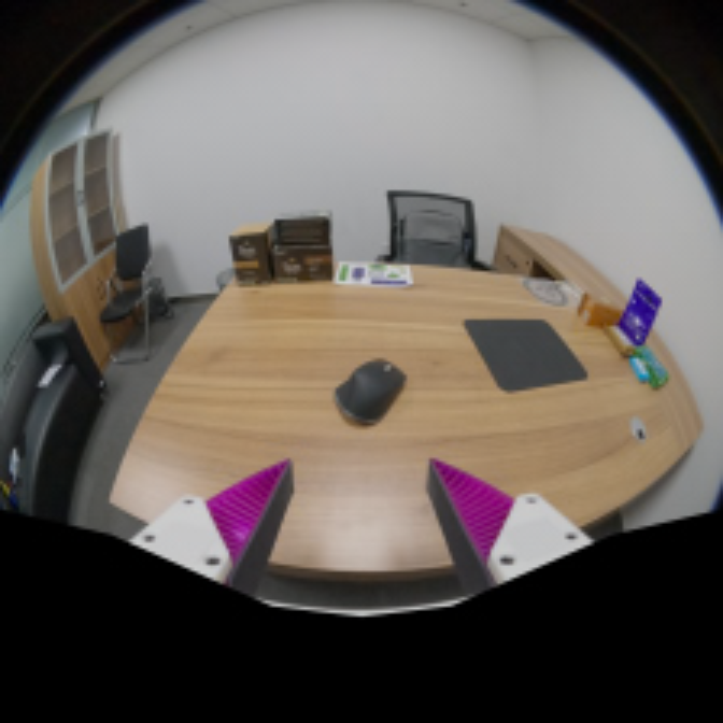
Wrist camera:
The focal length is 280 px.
Edge to edge, the dark computer mouse spans 7.3 cm.
The camera sees the dark computer mouse at a depth of 37.5 cm.
